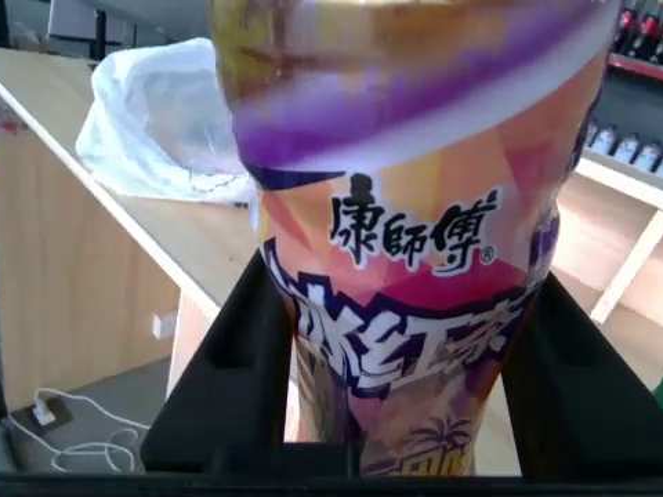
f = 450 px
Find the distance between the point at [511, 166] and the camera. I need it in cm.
approximately 6.2 cm
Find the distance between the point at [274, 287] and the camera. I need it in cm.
approximately 9.8 cm
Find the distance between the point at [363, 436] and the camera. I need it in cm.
approximately 9.5 cm
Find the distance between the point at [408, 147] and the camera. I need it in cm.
approximately 5.9 cm
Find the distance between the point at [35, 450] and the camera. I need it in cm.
approximately 126.8 cm
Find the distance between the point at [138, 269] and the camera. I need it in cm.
approximately 131.8 cm
